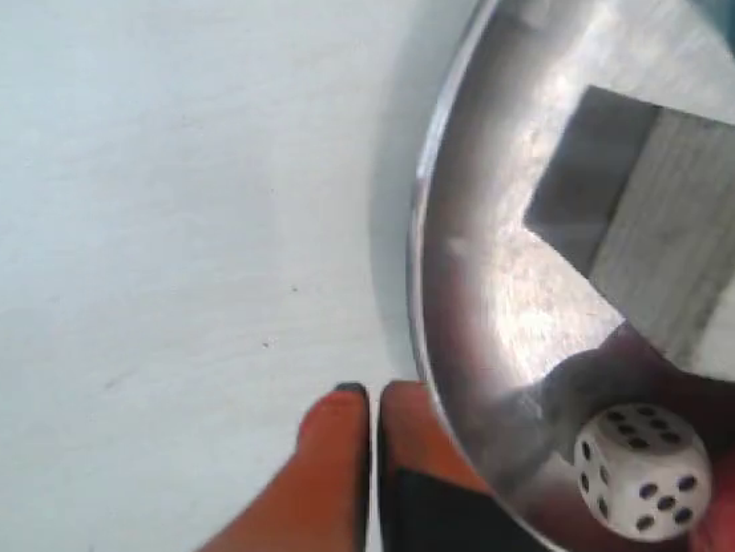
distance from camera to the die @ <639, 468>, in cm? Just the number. 17.5
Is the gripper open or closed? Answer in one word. Closed
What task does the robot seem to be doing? It seems to be moving small objects into or out of a metal dish.
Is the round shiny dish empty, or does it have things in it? The dish has things in it, including a white die and a grey block.
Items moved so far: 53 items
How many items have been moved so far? So far, 53 items have been moved.
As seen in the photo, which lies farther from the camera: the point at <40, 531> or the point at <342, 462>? point at <40, 531>
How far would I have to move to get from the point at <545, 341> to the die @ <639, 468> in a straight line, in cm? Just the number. 4.0
